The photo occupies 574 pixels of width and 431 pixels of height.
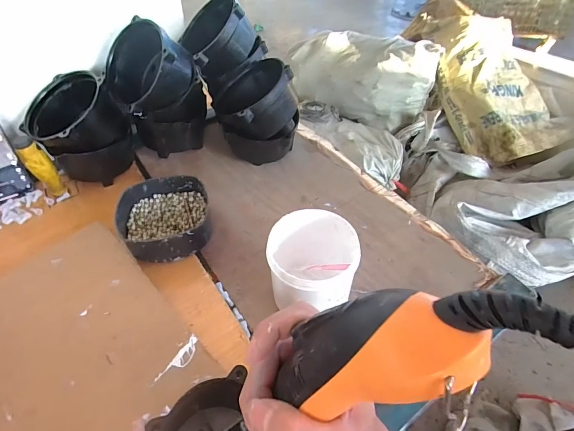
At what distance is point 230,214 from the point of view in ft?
1.743

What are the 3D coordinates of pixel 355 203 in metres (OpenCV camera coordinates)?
(0.107, -0.019, 0.532)

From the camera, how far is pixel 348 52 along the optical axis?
1603 mm

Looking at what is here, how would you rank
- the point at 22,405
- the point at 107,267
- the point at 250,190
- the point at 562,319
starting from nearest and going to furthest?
the point at 562,319
the point at 22,405
the point at 107,267
the point at 250,190

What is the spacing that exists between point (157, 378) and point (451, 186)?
1310 mm

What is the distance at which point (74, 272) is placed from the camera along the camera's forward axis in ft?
1.436

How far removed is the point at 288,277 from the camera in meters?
0.333

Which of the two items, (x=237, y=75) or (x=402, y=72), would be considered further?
(x=402, y=72)

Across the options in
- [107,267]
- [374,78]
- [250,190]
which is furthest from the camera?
[374,78]

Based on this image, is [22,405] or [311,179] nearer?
[22,405]

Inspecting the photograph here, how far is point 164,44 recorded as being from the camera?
1.562 feet

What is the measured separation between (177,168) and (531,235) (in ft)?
3.734

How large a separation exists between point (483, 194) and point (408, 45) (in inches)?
27.97

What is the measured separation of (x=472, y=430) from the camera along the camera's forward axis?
2.904 ft

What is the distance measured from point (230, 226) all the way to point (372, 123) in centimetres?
116.9

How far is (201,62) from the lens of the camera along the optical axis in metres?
0.556

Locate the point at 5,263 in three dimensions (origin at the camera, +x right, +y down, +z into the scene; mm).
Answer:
(-381, 64, 463)

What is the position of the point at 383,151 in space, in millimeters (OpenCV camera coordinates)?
(376, -250, 1337)

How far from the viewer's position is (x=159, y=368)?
35.6 centimetres

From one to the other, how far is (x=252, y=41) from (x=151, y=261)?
40.1 centimetres

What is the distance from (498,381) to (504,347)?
0.481 feet

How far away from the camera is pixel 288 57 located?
1.721 meters

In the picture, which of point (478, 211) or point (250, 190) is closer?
point (250, 190)
